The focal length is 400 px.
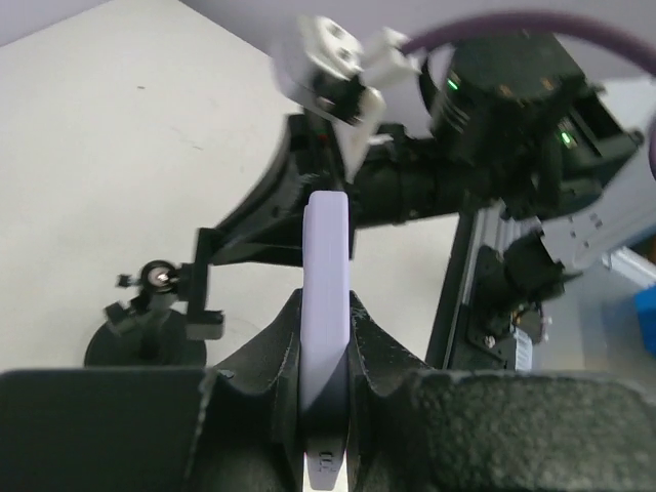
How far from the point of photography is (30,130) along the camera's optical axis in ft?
1.596

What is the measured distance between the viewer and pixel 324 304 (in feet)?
0.331

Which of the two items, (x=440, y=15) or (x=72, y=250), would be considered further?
(x=440, y=15)

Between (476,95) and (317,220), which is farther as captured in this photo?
(476,95)

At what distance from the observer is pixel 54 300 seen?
15.73 inches

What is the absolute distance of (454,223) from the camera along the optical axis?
0.699 meters

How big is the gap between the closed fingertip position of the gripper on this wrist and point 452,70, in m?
0.136

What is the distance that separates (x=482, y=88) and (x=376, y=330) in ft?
0.478

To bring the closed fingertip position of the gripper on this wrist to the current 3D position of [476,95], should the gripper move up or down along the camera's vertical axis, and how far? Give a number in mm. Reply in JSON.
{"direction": "up", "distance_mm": 94}

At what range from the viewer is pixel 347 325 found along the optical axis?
0.334 ft

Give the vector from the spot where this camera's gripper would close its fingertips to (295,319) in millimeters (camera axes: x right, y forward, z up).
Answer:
(-8, -38, -1)

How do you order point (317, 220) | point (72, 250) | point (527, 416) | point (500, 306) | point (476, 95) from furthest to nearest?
point (500, 306) → point (72, 250) → point (476, 95) → point (317, 220) → point (527, 416)

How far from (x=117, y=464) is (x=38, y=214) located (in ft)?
1.680

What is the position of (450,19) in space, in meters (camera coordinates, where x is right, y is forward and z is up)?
(0.200, 0.660, 0.385)

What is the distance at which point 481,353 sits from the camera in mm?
567

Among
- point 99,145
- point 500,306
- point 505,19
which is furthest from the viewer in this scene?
point 500,306

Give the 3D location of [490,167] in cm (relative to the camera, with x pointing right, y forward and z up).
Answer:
(10.1, 25.1, 5.3)

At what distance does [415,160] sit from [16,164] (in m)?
0.464

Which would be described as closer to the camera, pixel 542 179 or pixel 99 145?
pixel 542 179

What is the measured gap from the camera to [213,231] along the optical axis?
29.6 cm

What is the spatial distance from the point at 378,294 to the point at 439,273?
12.5 centimetres

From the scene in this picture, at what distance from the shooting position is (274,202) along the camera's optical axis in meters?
0.257

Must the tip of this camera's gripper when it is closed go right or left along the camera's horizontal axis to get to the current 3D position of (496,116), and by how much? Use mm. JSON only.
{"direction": "right", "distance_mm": 85}

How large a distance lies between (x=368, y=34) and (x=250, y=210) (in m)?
0.585

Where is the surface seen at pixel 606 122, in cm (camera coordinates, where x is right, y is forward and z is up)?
(18.1, 26.1, 8.5)

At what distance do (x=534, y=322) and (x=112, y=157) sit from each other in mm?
656

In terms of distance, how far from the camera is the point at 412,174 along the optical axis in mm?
254
